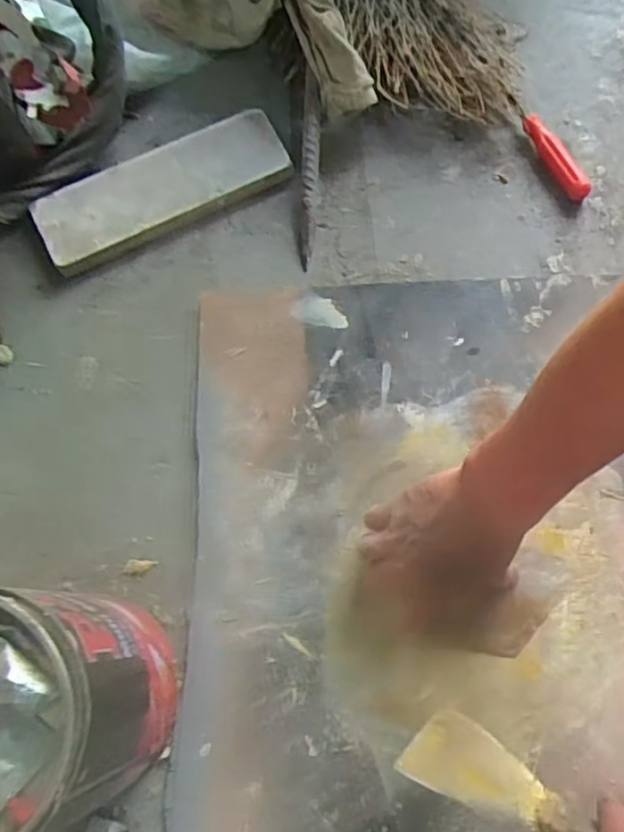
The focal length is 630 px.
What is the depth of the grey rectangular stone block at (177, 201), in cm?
61.5
